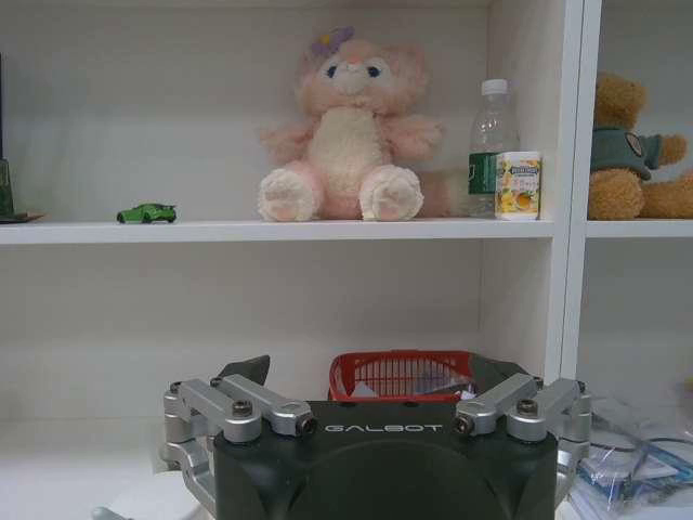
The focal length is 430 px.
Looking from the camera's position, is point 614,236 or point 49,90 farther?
point 49,90

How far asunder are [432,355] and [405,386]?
6.9cm

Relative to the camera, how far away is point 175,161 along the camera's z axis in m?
0.68

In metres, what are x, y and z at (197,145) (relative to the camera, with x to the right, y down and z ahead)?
(-0.242, -0.192, 0.680)

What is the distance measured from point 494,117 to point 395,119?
0.13 metres

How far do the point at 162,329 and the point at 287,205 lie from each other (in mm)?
376

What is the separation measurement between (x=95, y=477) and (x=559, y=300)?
2.133 feet

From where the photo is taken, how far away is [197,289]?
2.335ft

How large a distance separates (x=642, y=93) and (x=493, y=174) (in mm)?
247

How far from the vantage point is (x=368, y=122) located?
567 millimetres

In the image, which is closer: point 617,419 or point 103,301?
point 617,419

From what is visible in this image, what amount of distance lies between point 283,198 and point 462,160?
0.33m

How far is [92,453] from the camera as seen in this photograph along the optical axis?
63.8 centimetres

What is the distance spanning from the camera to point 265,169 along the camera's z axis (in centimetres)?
68.8

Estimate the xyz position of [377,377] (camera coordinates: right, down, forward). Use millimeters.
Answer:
(49, 191, 727)

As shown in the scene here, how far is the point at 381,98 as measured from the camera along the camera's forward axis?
22.35 inches

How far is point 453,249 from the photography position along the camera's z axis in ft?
2.34

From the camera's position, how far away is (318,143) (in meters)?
0.57

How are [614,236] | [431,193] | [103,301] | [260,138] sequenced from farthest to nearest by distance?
[103,301]
[431,193]
[260,138]
[614,236]

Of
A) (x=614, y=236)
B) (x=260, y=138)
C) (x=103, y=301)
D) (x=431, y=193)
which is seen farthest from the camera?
(x=103, y=301)

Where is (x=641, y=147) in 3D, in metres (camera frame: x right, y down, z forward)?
(0.411, -0.165, 0.592)

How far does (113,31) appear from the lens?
65.0 centimetres
